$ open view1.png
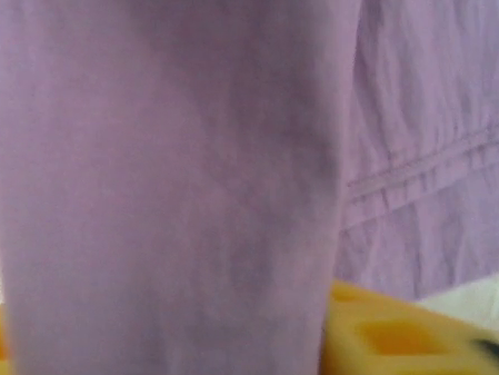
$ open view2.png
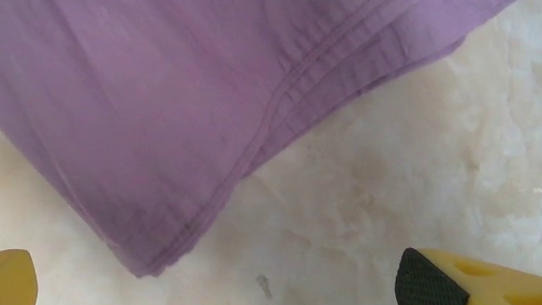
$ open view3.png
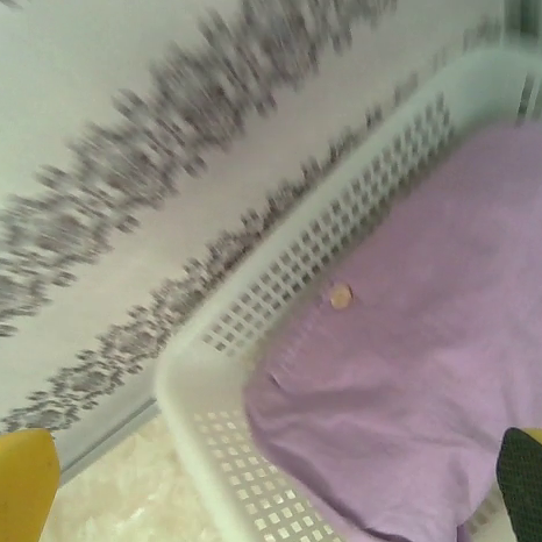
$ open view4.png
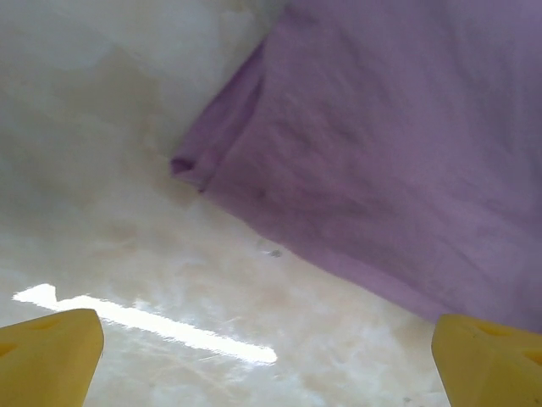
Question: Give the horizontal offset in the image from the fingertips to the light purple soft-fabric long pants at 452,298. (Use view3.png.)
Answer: In the left-right direction, the light purple soft-fabric long pants at 452,298 is displaced from the claw by 99 mm right.

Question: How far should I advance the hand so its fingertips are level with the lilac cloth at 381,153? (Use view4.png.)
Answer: The gripper's remaining advance to be level with the lilac cloth at 381,153 is 94 mm.

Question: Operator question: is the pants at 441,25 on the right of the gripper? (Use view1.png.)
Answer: Yes

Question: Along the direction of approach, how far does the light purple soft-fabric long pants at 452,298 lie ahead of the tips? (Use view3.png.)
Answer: Depth-wise, along the approach, the light purple soft-fabric long pants at 452,298 lies in front of the fingers by 158 mm.

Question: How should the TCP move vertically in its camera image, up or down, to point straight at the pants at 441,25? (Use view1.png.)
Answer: From the wrist cam's viewpoint, getting the tool on the pants at 441,25 means going up.

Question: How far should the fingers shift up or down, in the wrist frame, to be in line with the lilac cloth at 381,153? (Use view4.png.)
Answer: In the wrist view, the vertical jog that puts the tool tip in line with the lilac cloth at 381,153 is 22 mm up.

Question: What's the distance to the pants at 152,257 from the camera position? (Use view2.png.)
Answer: The pants at 152,257 lies at roughly 177 mm from the camera.

